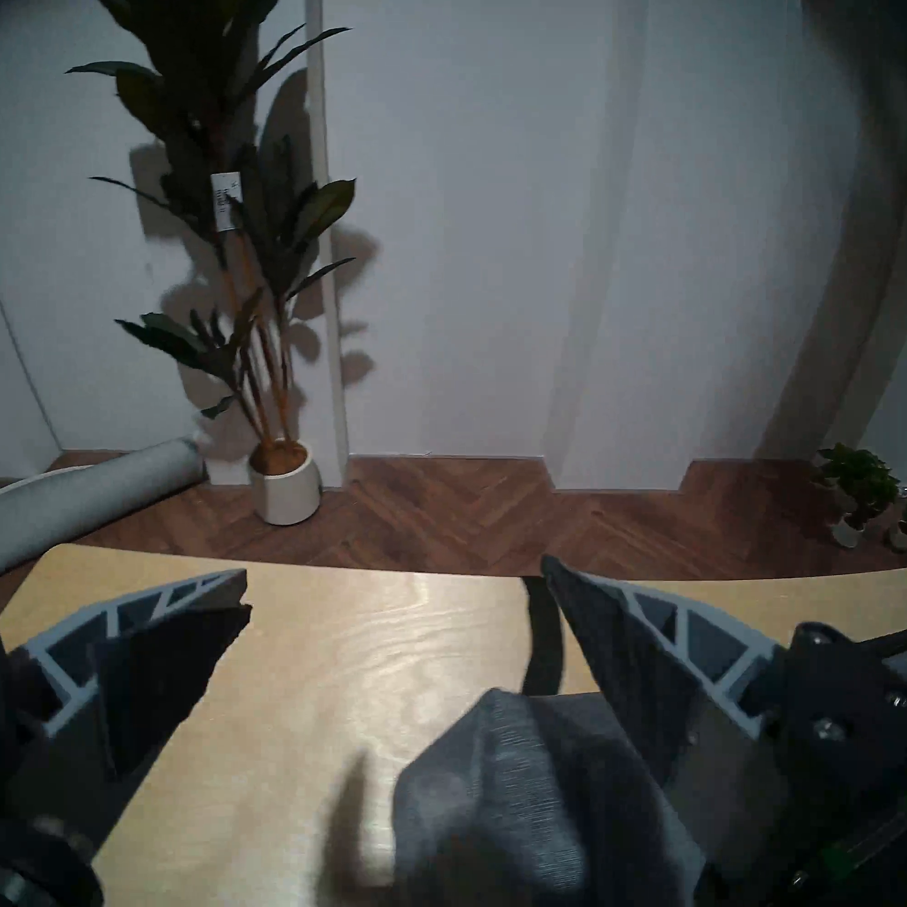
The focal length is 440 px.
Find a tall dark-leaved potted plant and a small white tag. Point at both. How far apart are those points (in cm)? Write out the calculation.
Tall dark-leaved potted plant: at (189, 99), depth ≈ 76.7 cm
Small white tag: at (225, 184), depth ≈ 92.4 cm
Gap across the image ≈ 11.3 cm
Depth gap = 92.4 - 76.7 = 15.7 cm
Distance = √(gap across the image² + depth gap²) = √(11.3² + 15.7²) = 19.3 cm
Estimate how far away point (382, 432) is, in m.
1.746
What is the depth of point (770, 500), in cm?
155.4
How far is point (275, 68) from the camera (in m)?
0.787
